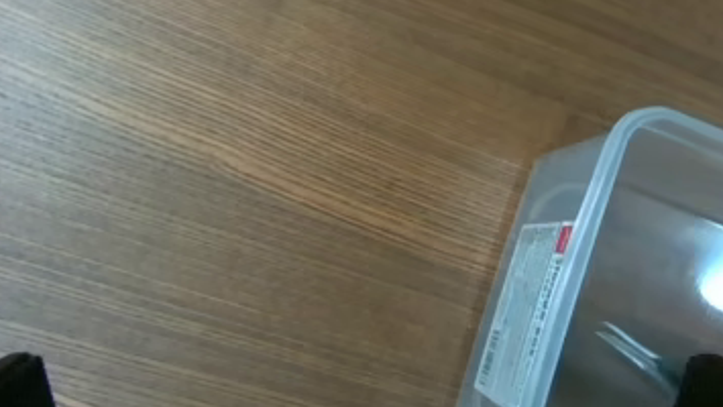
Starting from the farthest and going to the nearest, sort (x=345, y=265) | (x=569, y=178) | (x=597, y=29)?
(x=597, y=29)
(x=345, y=265)
(x=569, y=178)

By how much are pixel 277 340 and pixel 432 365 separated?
0.258 feet

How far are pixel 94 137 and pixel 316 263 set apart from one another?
122mm

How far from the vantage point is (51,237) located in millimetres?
309

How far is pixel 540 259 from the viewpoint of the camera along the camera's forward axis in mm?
288

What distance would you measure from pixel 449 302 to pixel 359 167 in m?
0.08

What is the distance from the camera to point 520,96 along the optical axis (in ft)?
1.15

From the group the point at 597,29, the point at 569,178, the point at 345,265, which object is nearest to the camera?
the point at 569,178

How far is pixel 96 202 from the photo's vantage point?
0.31 metres

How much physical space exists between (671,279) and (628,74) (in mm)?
116

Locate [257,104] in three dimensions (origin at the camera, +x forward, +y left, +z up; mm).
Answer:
(326, 51, 49)

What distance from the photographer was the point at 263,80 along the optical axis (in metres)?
0.33

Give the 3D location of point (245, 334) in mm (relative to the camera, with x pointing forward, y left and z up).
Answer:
(324, 56, -62)

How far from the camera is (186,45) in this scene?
320 mm

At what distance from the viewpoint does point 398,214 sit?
337 mm

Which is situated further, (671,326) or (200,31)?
(671,326)

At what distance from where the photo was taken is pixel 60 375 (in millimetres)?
309

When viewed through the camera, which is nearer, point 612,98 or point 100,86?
point 100,86

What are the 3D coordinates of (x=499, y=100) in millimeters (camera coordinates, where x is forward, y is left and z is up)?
(348, -74, 55)

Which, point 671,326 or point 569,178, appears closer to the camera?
point 569,178

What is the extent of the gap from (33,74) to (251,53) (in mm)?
102

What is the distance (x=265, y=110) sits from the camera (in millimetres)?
326

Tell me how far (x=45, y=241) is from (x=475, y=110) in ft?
0.72
